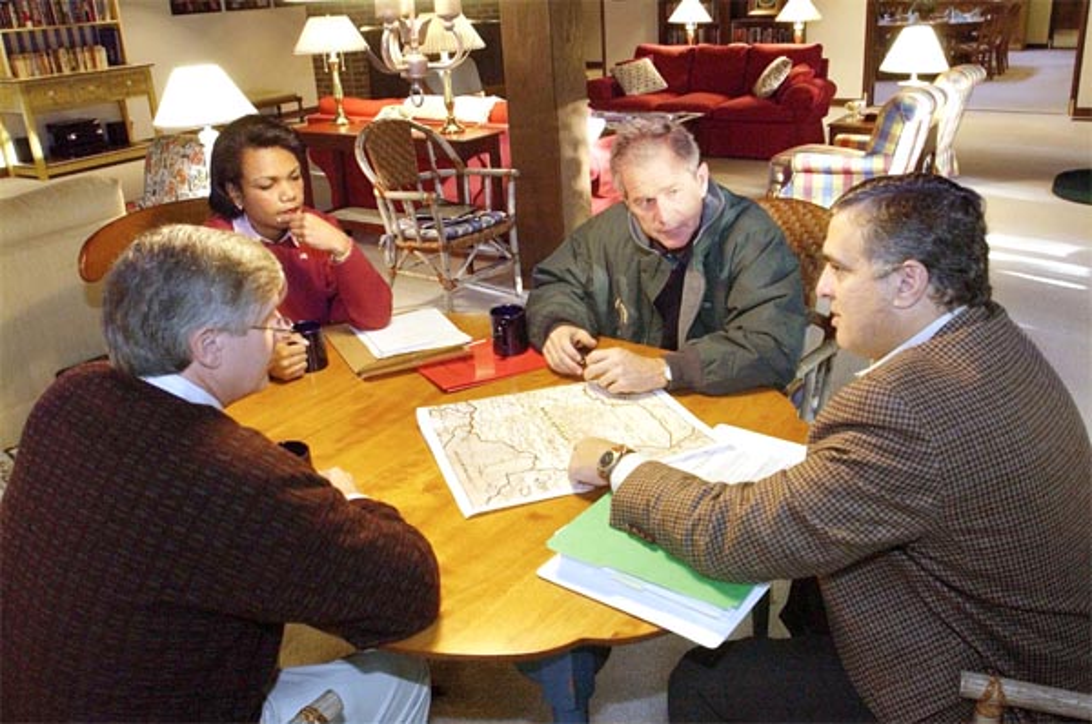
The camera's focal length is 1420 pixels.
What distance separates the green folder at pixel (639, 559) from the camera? ~2.000 m.
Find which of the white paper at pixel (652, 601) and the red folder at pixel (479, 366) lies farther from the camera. The red folder.
